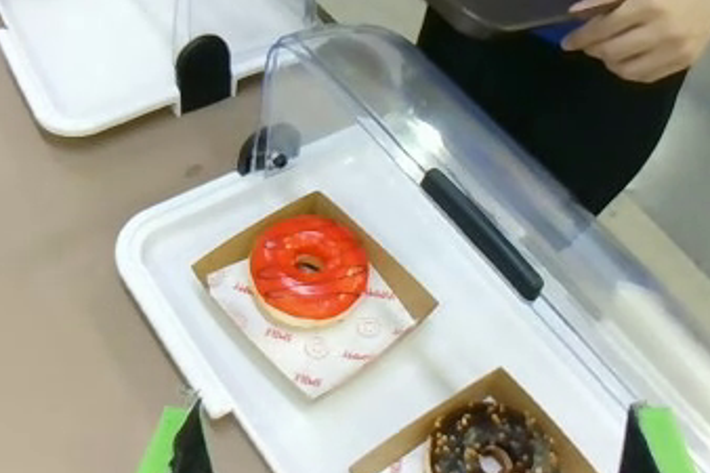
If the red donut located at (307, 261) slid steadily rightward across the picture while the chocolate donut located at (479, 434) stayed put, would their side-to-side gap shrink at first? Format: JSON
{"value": "yes"}
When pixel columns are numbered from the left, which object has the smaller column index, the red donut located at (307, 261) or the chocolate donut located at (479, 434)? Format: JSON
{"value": "the red donut"}
